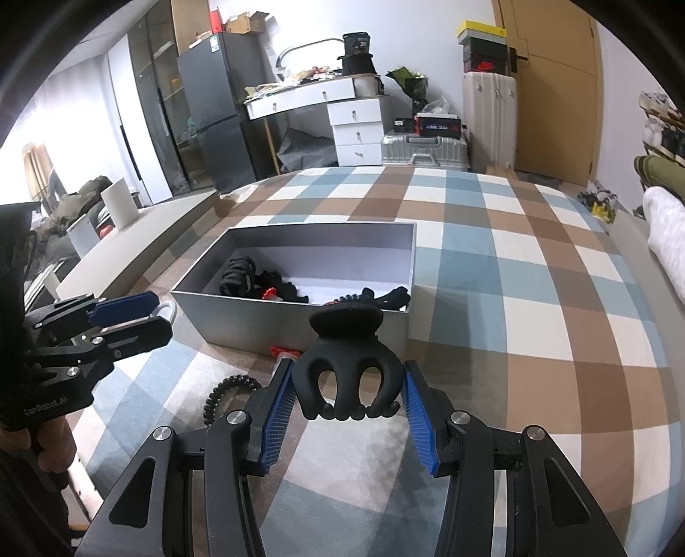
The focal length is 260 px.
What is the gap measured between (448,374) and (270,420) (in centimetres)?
13.3

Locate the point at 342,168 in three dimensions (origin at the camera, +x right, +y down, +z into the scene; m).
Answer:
(-0.018, -0.285, 0.533)

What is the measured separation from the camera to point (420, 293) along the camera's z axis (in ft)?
0.75

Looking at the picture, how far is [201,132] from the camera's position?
5.184ft

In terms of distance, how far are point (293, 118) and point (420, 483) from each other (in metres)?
2.41

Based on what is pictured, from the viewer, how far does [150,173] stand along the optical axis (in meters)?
2.05

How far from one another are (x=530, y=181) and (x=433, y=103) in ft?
2.92

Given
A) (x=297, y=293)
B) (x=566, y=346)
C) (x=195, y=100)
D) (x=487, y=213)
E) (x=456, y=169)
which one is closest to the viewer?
(x=566, y=346)

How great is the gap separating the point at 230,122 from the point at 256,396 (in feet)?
6.98

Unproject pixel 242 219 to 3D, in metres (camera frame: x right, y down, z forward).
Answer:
(-0.182, -0.133, 0.408)

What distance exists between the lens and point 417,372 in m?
0.10

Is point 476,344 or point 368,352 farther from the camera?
point 476,344

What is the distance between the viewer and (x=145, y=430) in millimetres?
152

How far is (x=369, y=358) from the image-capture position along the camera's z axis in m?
0.11

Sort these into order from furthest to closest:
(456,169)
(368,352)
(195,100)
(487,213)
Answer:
1. (195,100)
2. (456,169)
3. (487,213)
4. (368,352)

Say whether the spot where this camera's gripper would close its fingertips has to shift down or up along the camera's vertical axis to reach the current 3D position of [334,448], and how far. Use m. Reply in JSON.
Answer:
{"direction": "down", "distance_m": 0.056}

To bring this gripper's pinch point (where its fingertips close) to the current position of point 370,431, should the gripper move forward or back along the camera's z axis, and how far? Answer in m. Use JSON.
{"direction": "forward", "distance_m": 0.020}

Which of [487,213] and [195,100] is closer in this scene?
[487,213]

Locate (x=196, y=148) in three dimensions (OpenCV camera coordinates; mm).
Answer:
(-1396, -1353, 1809)

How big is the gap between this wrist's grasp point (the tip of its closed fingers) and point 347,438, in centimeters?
5.4

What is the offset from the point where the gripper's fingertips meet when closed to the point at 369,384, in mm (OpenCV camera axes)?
(12, 23, 44)

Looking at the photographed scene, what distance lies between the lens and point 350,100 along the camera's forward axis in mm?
1282

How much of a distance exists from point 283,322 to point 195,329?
0.451 feet

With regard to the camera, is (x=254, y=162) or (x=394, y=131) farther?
(x=254, y=162)

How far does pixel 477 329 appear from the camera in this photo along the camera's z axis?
0.632 feet

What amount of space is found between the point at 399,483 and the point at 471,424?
0.09 metres

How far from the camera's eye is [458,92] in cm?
131.2
